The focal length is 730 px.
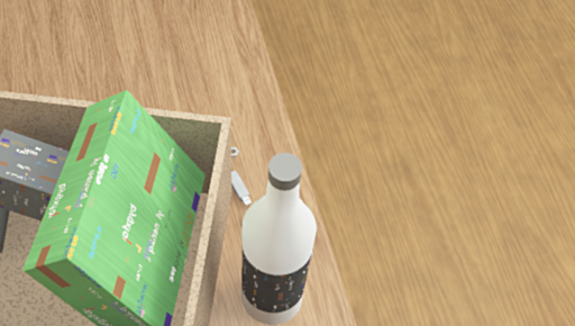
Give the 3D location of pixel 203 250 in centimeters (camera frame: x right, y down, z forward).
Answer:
(-8.7, 9.0, 74.8)

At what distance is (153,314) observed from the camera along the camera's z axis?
0.743m

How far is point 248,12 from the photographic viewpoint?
1.163 metres

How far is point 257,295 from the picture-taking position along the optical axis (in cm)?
81.9

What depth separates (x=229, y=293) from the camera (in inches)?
35.58

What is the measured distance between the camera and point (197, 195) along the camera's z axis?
0.878 m

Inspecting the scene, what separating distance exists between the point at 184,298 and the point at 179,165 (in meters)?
0.168

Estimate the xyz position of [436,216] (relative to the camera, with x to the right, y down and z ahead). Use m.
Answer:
(0.368, 0.133, 1.836)

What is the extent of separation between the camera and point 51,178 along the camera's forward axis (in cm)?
82.7

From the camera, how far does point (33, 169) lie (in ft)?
2.710

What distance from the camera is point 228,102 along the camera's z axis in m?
1.065
